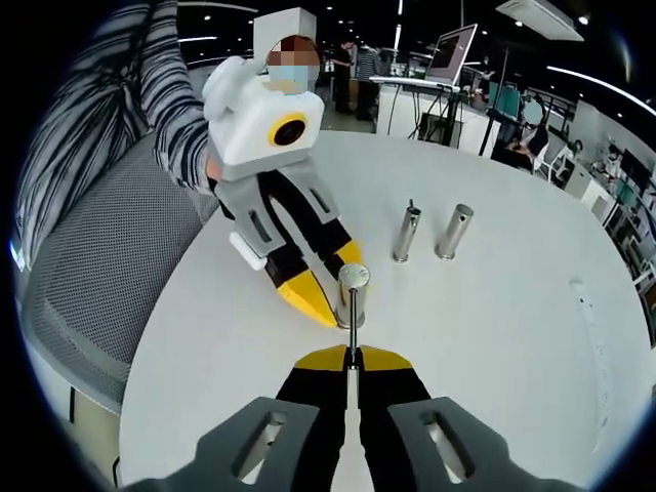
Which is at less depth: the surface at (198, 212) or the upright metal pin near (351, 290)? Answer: upright metal pin near (351, 290)
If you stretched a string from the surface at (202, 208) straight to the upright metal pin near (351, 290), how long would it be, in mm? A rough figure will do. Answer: 290
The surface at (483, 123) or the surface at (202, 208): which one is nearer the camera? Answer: surface at (202, 208)
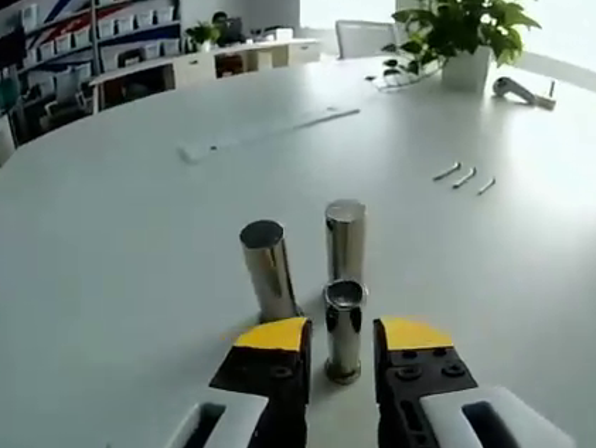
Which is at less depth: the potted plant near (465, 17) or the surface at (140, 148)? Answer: surface at (140, 148)
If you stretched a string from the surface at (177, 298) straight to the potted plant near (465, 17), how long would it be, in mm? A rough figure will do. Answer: 789
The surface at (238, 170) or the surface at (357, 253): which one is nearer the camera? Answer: surface at (357, 253)
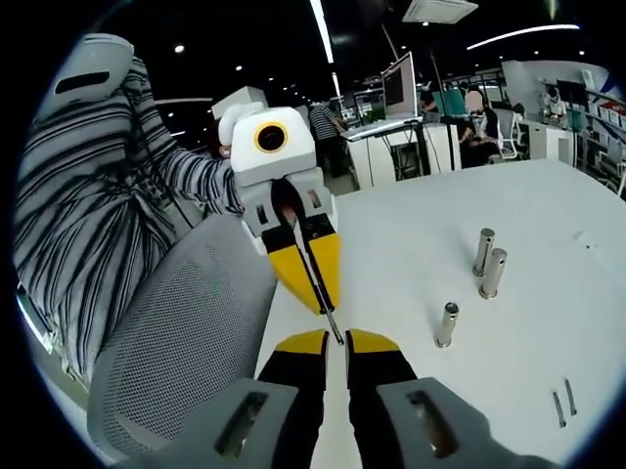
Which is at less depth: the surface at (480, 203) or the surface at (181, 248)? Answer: surface at (181, 248)
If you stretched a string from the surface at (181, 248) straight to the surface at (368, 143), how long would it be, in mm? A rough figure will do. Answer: 2006
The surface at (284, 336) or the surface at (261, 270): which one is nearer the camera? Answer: surface at (284, 336)
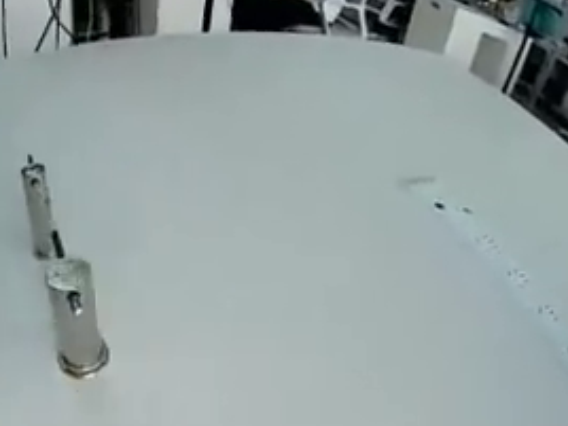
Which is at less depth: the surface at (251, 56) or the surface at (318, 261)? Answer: surface at (318, 261)
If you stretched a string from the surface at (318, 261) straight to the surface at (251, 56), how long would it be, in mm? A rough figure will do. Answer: 414
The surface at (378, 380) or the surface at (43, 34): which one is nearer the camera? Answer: surface at (378, 380)
